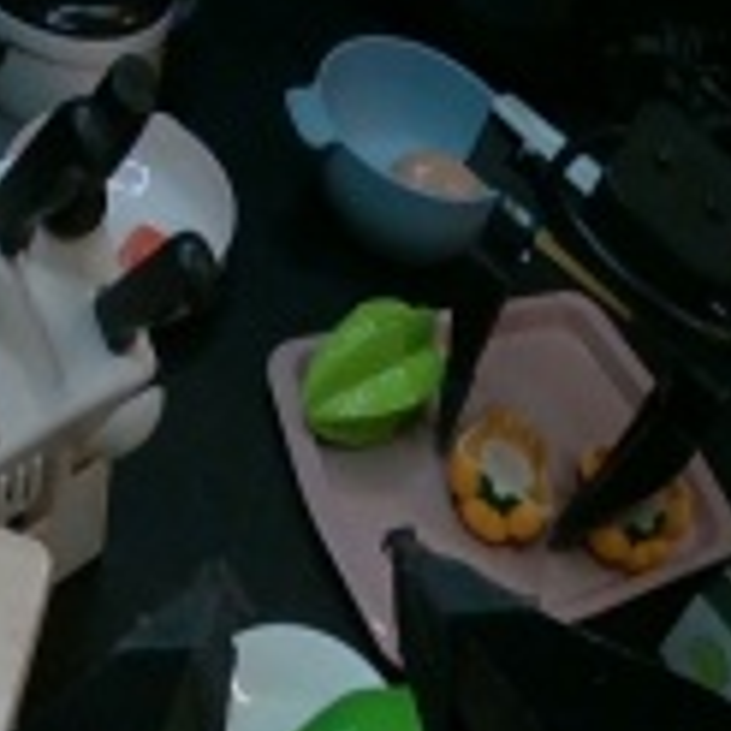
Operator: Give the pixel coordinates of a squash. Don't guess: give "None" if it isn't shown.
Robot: (x=502, y=508)
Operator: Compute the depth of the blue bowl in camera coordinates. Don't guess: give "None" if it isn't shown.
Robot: Roughly 55.9 cm.
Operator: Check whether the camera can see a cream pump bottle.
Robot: No.
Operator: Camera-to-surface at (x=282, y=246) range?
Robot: Roughly 50.2 cm.
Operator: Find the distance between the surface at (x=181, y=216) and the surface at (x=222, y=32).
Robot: Roughly 16.6 cm.
